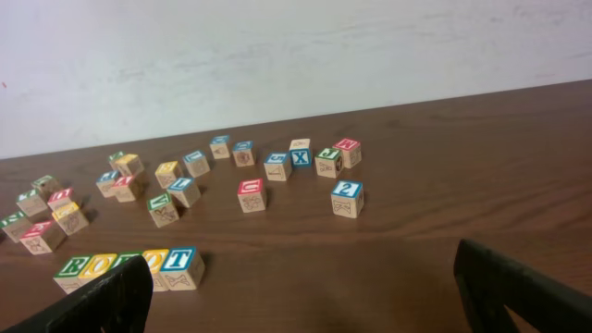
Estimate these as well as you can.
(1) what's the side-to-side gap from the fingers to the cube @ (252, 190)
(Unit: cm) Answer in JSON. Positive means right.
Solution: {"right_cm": -5.4}
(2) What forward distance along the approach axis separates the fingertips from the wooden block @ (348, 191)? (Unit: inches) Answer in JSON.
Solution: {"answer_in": 9.0}
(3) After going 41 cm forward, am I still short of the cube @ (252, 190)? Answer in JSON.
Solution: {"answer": false}
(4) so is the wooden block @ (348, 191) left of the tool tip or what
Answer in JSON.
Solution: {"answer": false}
